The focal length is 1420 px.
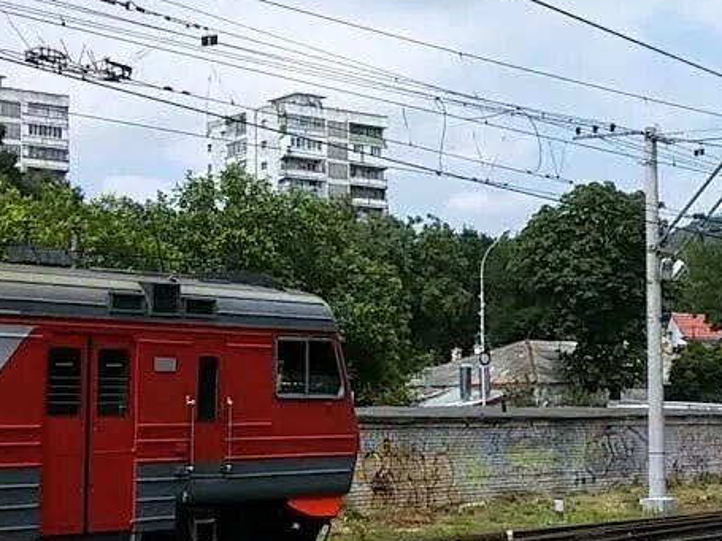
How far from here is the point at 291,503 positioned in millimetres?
16374

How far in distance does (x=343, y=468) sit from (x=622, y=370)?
55466 millimetres

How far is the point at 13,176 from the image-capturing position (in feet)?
133

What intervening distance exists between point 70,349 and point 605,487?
20.2 meters

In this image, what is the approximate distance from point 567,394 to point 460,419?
146 ft

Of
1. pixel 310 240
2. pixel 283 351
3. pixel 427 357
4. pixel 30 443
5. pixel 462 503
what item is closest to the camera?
pixel 30 443

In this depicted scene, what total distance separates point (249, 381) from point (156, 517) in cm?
186

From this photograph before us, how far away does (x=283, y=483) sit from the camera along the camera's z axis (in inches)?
634

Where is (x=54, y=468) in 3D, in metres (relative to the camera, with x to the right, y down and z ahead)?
(-2.79, 1.86, 13.73)

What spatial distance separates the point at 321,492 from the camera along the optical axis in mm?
16512

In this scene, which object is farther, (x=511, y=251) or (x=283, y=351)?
(x=511, y=251)

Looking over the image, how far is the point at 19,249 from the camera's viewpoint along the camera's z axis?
47.0 ft

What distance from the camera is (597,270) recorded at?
70.4 metres

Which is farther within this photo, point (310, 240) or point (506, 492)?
point (310, 240)

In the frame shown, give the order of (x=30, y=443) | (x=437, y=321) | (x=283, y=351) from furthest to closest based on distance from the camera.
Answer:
(x=437, y=321)
(x=283, y=351)
(x=30, y=443)

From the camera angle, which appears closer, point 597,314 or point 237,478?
point 237,478

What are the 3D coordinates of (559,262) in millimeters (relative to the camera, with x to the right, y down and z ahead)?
(10058, -423, 71699)

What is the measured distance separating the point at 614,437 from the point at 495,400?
3245cm

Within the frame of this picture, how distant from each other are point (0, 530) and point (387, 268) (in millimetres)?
38930

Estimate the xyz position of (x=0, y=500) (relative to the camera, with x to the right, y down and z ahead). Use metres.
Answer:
(-3.14, 2.06, 13.19)

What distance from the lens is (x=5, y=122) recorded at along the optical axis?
24.9m

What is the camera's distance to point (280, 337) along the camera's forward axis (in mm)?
16094

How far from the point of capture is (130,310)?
1452cm
